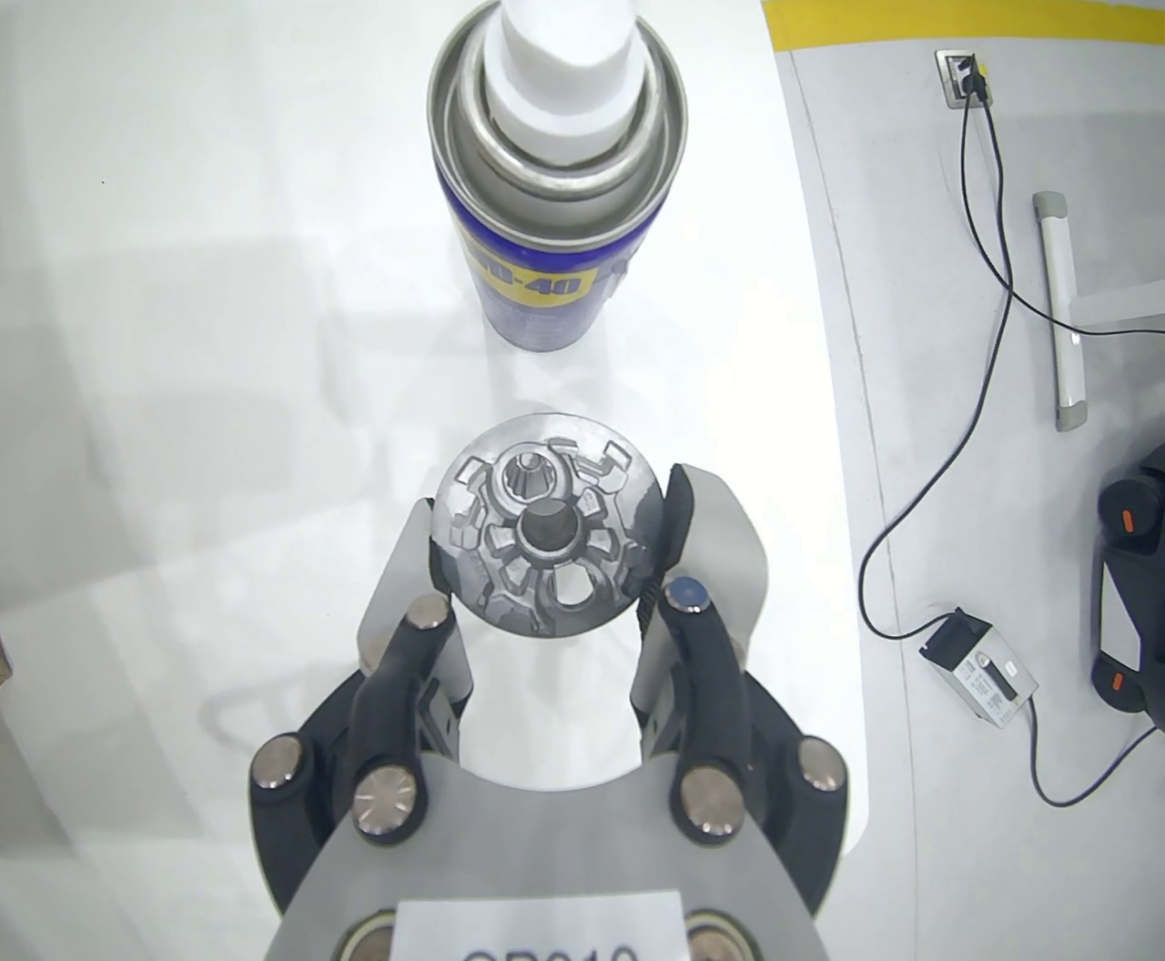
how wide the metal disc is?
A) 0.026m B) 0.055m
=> B
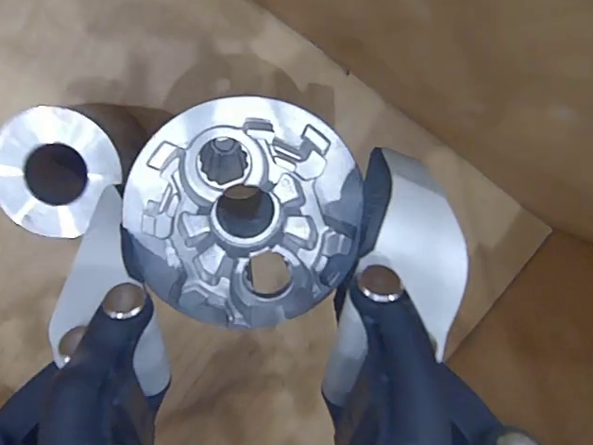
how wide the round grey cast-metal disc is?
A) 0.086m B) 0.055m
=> B
